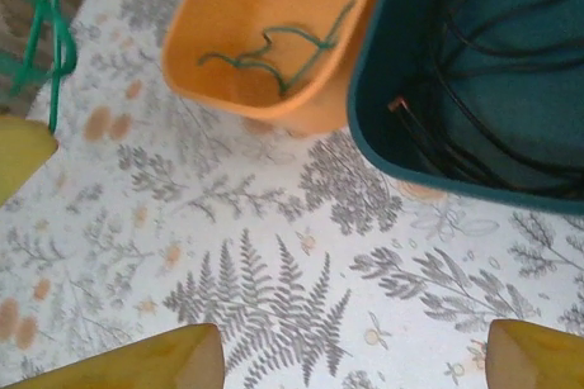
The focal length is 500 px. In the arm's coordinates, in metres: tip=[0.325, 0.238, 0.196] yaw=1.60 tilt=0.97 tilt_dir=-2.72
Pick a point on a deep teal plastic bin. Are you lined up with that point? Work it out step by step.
Deep teal plastic bin: at (552, 115)
Where the gripper would land, going straight down: (536, 365)
Error right in the picture ≈ 0.031 m
Error up in the picture ≈ 0.124 m
Picture right, in the arm's axes = (cos(yaw), sin(yaw)) = (cos(1.60), sin(1.60)) = (-0.029, 1.000)
Picture up, in the arm's axes = (-sin(yaw), cos(yaw)) = (-1.000, -0.029)
Move = error right * picture right + error up * picture up = 0.031 * (-0.029, 1.000) + 0.124 * (-1.000, -0.029) = (-0.125, 0.027) m
Target = tip + move = (0.325, 0.238) + (-0.125, 0.027) = (0.200, 0.265) m
Length of the move = sqrt((-0.125)^2 + 0.027^2) = 0.128 m
Lined up (within 0.02 m)? 0.128 >= 0.02, so no
